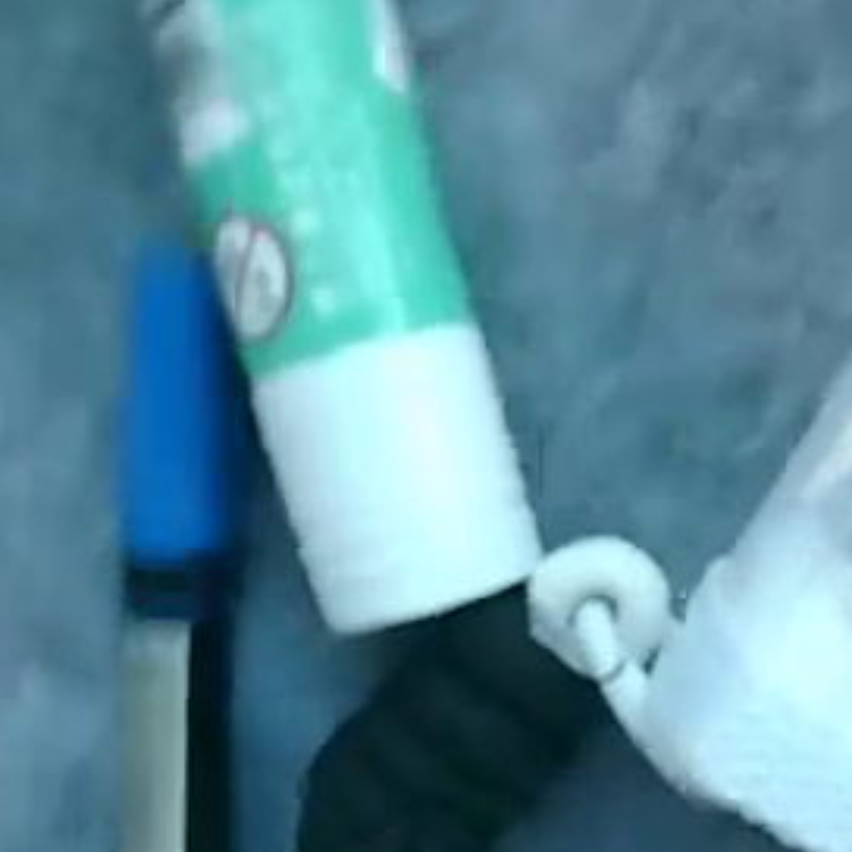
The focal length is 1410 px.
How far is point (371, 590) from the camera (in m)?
0.123
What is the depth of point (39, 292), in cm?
13.5
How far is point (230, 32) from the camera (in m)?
0.118
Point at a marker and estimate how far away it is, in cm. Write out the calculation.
Pixel: (183, 402)
Edge pixels: (122, 610), (232, 611)
Apparent size = √((232 − 122)² + (611 − 610)²) = 110 px
Physical size ≈ 1.0 cm
Distance from the camera = focal length × physical size / apparent size = 1410 × 1.0 / 110 = 12.8 cm
